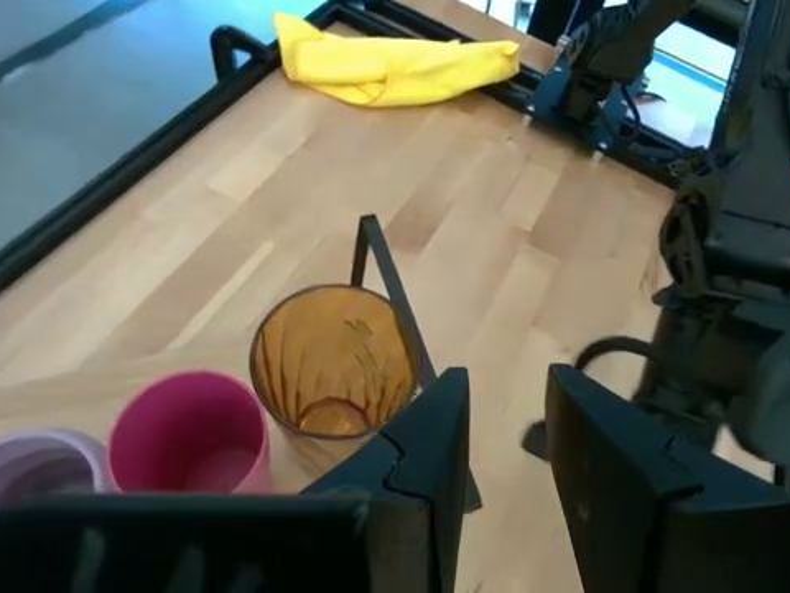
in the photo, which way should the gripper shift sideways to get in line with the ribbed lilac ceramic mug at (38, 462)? Left.
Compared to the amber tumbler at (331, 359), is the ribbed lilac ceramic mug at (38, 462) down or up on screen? Down.
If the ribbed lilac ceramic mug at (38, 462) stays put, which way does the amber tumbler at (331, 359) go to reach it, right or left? Left.
